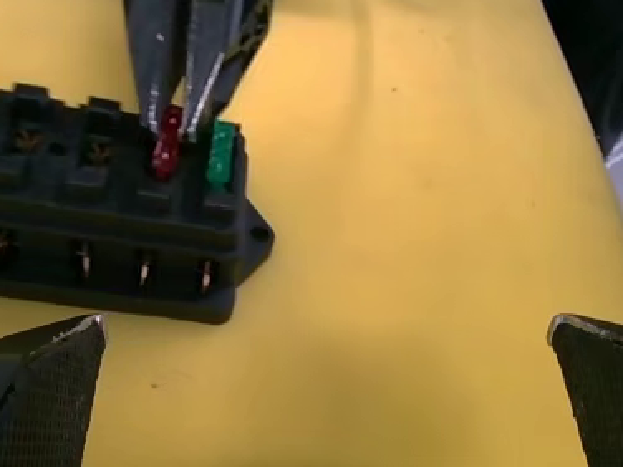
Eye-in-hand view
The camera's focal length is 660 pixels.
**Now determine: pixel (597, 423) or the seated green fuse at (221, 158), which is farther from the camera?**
The seated green fuse at (221, 158) is the more distant one.

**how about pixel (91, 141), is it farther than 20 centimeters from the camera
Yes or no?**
No.

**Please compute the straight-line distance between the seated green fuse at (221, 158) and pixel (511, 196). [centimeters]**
That's roughly 12.9 centimeters.

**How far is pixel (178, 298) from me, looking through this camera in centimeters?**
16.3 centimeters, roughly.

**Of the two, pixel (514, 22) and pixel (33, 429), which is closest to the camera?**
Pixel (33, 429) sits closer.

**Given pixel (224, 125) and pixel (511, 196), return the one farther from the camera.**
Pixel (511, 196), by depth.

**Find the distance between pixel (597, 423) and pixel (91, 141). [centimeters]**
Best guess: 12.1 centimeters.

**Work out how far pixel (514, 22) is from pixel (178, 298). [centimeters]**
23.0 centimeters

